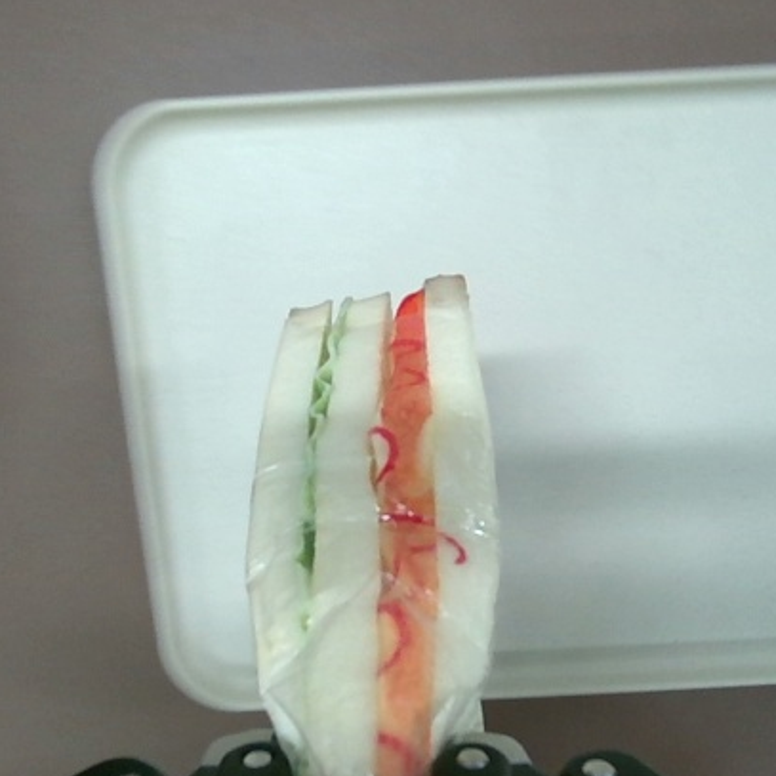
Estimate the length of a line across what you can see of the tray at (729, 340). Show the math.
Real size ≈ 27.2 cm
Edge pixels: (559, 79), (593, 692)
Size in pixels = √((593 - 559)² + (692 - 79)²) = 614 px
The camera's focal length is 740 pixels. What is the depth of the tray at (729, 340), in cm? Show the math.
Depth = focal length · real size / size in pixels = 740 · 27.2 / 614 = 32.8 cm
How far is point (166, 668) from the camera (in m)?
0.35
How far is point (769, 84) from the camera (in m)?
0.30
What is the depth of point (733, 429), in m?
0.33
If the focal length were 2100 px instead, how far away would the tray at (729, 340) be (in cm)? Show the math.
Depth = focal length · real size / size in pixels = 2100 · 27.2 / 614 = 93.0 cm
